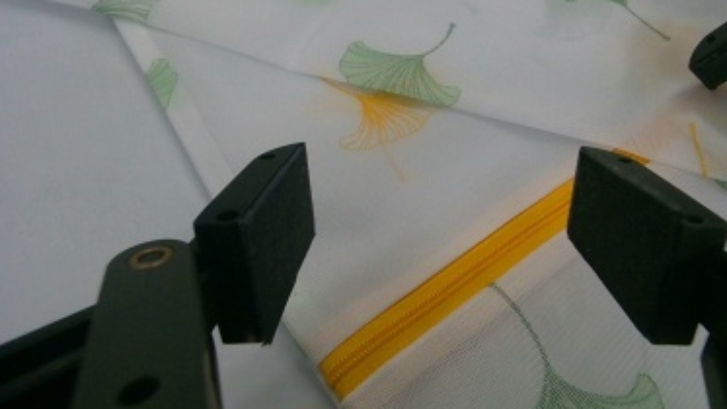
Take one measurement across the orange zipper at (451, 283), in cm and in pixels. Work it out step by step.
Real size: about 1.2 cm
Edges: (441, 271), (465, 302)
Size in pixels = sqrt((465 - 441)^2 + (302 - 271)^2) = 39 px
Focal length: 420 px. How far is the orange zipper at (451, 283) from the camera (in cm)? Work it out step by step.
Distance = focal length * real size / size in pixels = 420 * 1.2 / 39 = 12.9 cm
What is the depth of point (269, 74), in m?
0.180
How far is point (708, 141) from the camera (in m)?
0.161
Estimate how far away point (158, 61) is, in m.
0.184
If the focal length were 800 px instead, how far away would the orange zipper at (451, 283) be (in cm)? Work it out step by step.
Distance = focal length * real size / size in pixels = 800 * 1.2 / 39 = 24.6 cm
